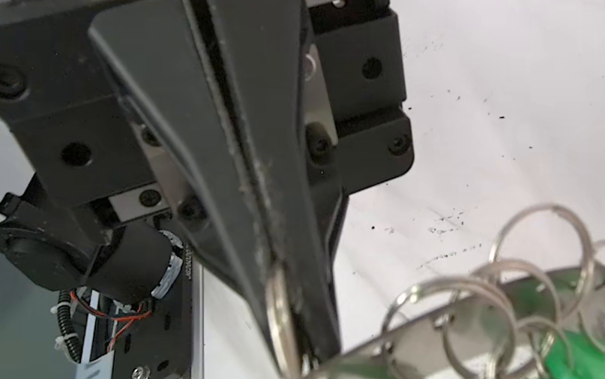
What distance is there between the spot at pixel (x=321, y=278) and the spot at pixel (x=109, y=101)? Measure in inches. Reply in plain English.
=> The spot at pixel (x=321, y=278) and the spot at pixel (x=109, y=101) sit about 3.2 inches from each other.
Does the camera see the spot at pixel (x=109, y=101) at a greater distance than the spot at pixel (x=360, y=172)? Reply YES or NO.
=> NO.
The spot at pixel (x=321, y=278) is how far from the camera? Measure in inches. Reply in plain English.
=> The depth of the spot at pixel (x=321, y=278) is 3.1 inches.
